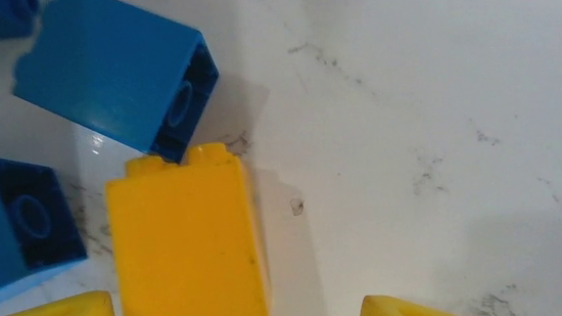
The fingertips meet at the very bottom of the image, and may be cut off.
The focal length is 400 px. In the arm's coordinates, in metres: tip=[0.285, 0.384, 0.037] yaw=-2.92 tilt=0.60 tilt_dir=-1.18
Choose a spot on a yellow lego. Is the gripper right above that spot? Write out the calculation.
Yellow lego: pixel (190, 261)
Spot straight below the gripper: (237, 315)
Error right in the image ≈ -0.010 m
Error up in the image ≈ 0.012 m
Image right, in the arm's axes = (cos(yaw), sin(yaw)) = (cos(-2.92), sin(-2.92)) = (-0.976, -0.220)
Image up, in the arm's axes = (-sin(yaw), cos(yaw)) = (0.220, -0.976)
Move = error right · image right + error up · image up = -0.010 · (-0.976, -0.220) + 0.012 · (0.220, -0.976) = (0.012, -0.010) m
Target = tip + move = (0.285, 0.384) + (0.012, -0.010) = (0.297, 0.374) m
Length of the move = √(0.012² + (-0.010)²) = 0.016 m
Lined up (within 0.02 m)? 0.016 < 0.02, so yes
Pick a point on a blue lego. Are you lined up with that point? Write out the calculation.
Blue lego: pixel (127, 72)
Spot straight below the gripper: (237, 315)
Error right in the image ≈ -0.024 m
Error up in the image ≈ 0.056 m
Image right, in the arm's axes = (cos(yaw), sin(yaw)) = (cos(-2.92), sin(-2.92)) = (-0.976, -0.220)
Image up, in the arm's axes = (-sin(yaw), cos(yaw)) = (0.220, -0.976)
Move = error right · image right + error up · image up = -0.024 · (-0.976, -0.220) + 0.056 · (0.220, -0.976) = (0.036, -0.049) m
Target = tip + move = (0.285, 0.384) + (0.036, -0.049) = (0.321, 0.335) m
Length of the move = √(0.036² + (-0.049)²) = 0.061 m
Lined up (within 0.02 m)? 0.061 ≥ 0.02, so no
